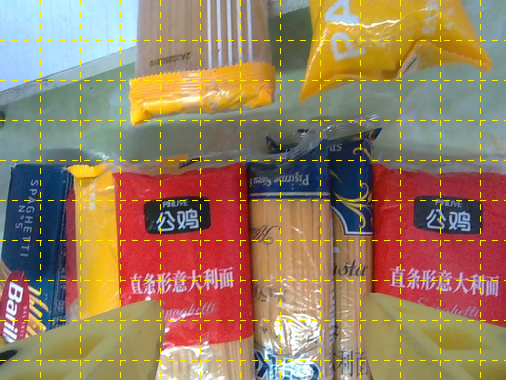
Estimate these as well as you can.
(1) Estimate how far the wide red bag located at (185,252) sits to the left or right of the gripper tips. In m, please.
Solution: left 0.043
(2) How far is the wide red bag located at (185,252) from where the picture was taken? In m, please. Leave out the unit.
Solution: 0.180
